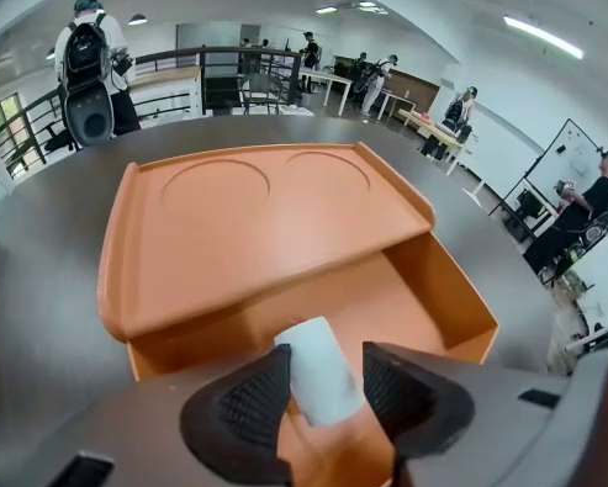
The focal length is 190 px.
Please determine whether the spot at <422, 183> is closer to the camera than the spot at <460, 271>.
no
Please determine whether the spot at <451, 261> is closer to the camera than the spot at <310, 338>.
no
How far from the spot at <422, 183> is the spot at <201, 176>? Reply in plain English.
It comes to 17.5 inches.
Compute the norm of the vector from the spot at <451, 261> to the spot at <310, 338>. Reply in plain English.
I get 6.1 inches.
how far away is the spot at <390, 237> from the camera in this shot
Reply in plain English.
It's roughly 5.5 inches from the lens.
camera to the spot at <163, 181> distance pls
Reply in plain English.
Its depth is about 5.4 inches.
